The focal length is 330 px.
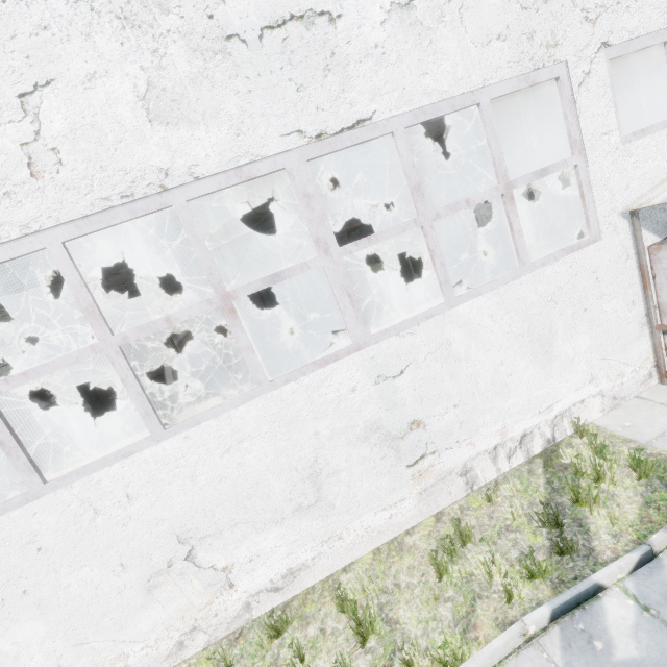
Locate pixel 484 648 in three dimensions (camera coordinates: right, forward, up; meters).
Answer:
(1.38, 3.07, -2.90)

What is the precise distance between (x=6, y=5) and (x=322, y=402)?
4.93 meters

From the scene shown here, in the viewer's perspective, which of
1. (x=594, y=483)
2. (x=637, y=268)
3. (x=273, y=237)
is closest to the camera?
(x=594, y=483)

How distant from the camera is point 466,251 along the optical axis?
1352cm

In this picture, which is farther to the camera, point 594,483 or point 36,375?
point 594,483

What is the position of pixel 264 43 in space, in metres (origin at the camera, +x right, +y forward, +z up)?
(-0.74, 3.58, 3.11)

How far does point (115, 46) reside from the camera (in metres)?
3.26

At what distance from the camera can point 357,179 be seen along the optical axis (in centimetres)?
1652

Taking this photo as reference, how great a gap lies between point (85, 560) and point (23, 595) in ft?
2.24

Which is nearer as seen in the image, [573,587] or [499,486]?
[573,587]

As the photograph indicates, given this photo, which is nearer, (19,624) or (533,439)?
(19,624)

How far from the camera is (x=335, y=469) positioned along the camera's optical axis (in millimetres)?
4379

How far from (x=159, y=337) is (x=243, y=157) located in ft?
63.7

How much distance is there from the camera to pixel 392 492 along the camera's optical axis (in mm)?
4633

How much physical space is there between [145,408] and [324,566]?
315 centimetres

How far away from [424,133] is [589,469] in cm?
1275

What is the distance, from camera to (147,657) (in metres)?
4.07

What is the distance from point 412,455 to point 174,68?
5.33m

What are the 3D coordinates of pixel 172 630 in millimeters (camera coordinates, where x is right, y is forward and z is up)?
(-1980, 4102, -3647)

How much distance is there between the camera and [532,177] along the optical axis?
15.2ft

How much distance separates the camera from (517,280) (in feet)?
15.5

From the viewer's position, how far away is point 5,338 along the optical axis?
18484 millimetres

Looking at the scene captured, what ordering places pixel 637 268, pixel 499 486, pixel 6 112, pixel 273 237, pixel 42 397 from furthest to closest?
pixel 273 237 → pixel 42 397 → pixel 637 268 → pixel 499 486 → pixel 6 112
